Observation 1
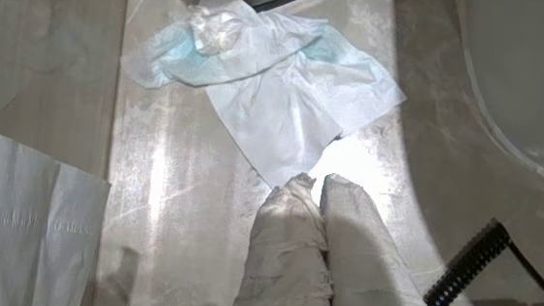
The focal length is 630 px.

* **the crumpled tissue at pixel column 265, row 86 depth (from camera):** 65 centimeters.
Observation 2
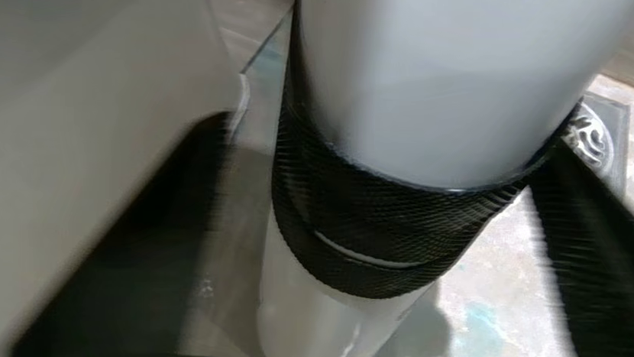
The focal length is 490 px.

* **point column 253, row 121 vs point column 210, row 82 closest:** Point column 210, row 82.
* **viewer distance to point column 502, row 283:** 29 centimeters.
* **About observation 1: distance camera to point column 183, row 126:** 65 centimeters.
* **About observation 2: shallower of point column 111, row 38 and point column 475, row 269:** Point column 111, row 38.
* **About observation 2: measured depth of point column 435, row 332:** 27 centimeters.
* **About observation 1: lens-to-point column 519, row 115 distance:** 62 centimeters.
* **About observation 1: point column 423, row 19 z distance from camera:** 68 centimeters.
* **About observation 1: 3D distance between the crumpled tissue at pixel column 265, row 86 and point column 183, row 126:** 9 centimeters.
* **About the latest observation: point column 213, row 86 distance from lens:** 28 centimeters.
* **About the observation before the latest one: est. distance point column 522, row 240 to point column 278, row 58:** 31 centimeters.
